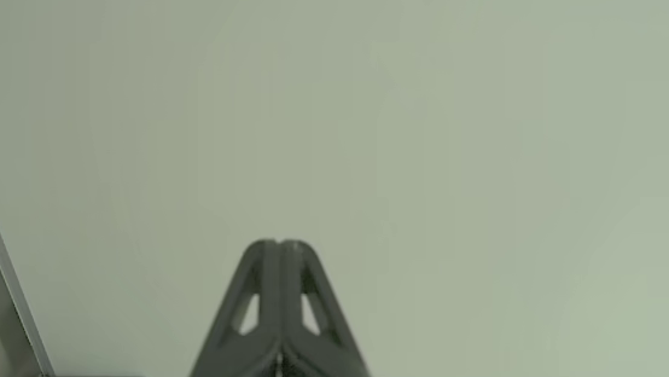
Question: What's the as-the-crow-flies distance from the spot at pixel <307, 190> to the spot at pixel <575, 241>, in centimeters? Answer in a sentence.
Answer: They're about 32.3 centimeters apart.

Question: Depth estimate for the spot at pixel <550, 207>, please. Report lengths in centimeters. Tell me briefly.
Answer: Estimated at 71.9 centimeters.

Question: The spot at pixel <464, 30> is how far from the spot at pixel <209, 16>, in centimeters? Tell me briefly.
Answer: Looks like 25.7 centimeters.

Question: What's the z-distance of the spot at pixel <285, 102> from the camera, in centimeters? Tell me briefly.
Answer: Close to 65.6 centimeters.

Question: please estimate depth for the spot at pixel <209, 16>
Report lengths in centimeters. Tell me briefly.
Answer: Approximately 61.1 centimeters.

